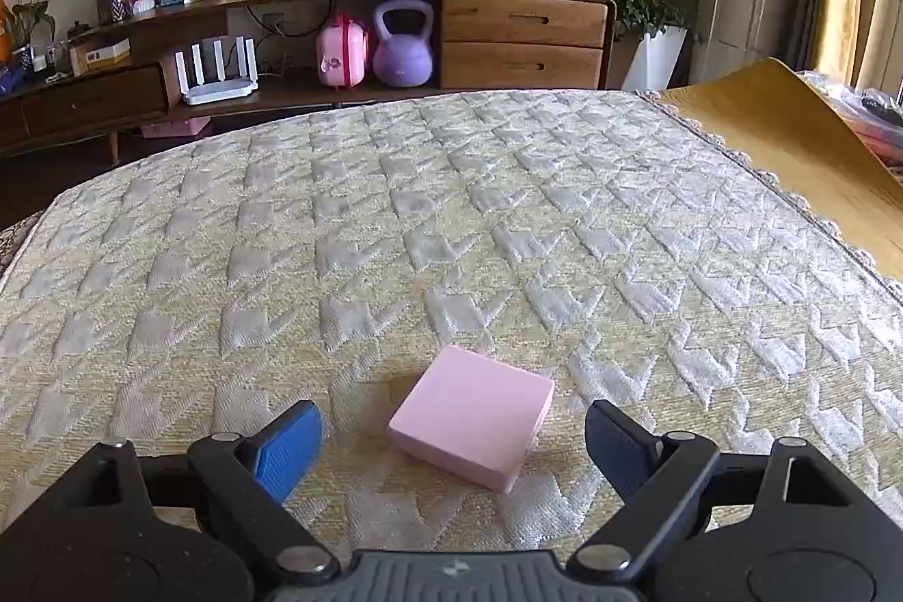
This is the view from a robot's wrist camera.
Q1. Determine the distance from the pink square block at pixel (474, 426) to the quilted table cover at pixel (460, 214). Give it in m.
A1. 0.142 m

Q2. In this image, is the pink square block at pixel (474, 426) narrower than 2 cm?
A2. no

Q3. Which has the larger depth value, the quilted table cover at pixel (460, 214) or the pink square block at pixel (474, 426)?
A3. the quilted table cover

